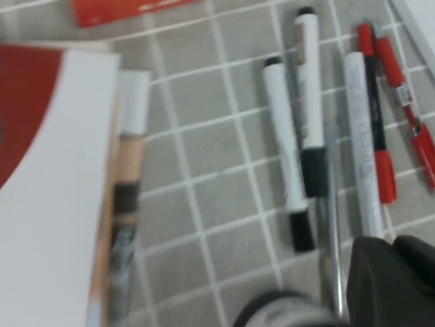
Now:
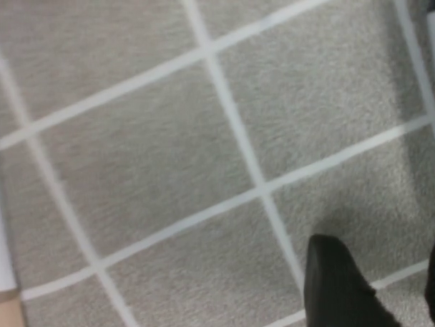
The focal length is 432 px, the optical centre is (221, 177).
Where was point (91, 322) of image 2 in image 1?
[166, 158]
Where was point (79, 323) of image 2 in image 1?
[161, 158]
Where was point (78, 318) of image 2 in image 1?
[162, 156]
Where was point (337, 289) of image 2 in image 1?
on the gripper
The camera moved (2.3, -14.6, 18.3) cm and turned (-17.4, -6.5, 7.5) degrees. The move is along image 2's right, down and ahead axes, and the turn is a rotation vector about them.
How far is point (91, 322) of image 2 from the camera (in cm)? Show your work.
Same point in image 1: (166, 158)
Lens distortion: small
With the camera's turn undone = (166, 158) rotated by (17.4, 6.5, -7.5) degrees = (203, 26)
Parallax in y = 26 - 322 = -296 px
Pixels from centre = 26 - 177 = -151 px
Depth = (focal length * move down - pixels from centre * move ahead) / parallax = (432 * (-14.6) - (-151) * 18.3) / (-296) = (-6307.2 - (-2763.3)) / (-296) = -3543.9 / (-296) = 12.0 cm
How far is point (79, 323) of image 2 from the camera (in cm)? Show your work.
Same point in image 1: (161, 158)
Lens distortion: small
With the camera's turn undone = (161, 158) rotated by (17.4, 6.5, -7.5) degrees = (198, 27)
Parallax in y = 27 - 323 = -296 px
Pixels from centre = 27 - 177 = -150 px
Depth = (focal length * move down - pixels from centre * move ahead) / parallax = (432 * (-14.6) - (-150) * 18.3) / (-296) = (-6307.2 - (-2745)) / (-296) = -3562.2 / (-296) = 12.0 cm
